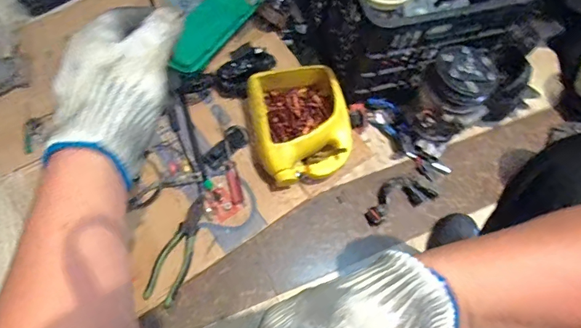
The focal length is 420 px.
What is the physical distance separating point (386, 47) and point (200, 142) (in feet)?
1.319

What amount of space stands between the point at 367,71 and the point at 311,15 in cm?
23.7

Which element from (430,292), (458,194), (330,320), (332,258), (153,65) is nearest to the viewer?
(330,320)

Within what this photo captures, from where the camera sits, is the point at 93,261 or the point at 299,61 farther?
the point at 299,61

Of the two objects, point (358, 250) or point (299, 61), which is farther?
point (299, 61)

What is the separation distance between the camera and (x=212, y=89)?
2.965 ft

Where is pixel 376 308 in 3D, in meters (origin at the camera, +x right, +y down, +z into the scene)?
(0.044, 0.074, 0.218)

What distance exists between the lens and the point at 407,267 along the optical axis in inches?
9.50

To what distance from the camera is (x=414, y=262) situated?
24.3 centimetres

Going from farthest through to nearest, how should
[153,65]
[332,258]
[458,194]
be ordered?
[458,194] > [332,258] > [153,65]

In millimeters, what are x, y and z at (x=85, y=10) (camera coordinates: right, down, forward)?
(-489, -365, 1010)

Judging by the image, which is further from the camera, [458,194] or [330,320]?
[458,194]

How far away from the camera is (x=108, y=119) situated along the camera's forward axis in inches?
10.08

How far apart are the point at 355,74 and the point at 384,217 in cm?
28.7

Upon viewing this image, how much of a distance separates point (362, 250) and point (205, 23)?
58.1 cm

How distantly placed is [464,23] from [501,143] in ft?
1.053

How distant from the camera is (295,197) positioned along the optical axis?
2.708 feet

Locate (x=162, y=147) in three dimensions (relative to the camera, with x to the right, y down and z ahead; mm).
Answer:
(-255, -32, 843)

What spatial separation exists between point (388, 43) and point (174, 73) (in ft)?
1.422

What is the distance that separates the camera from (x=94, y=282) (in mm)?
230

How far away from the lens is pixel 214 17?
0.931 m

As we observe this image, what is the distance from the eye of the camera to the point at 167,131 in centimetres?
86.0

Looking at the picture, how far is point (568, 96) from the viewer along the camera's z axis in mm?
1006
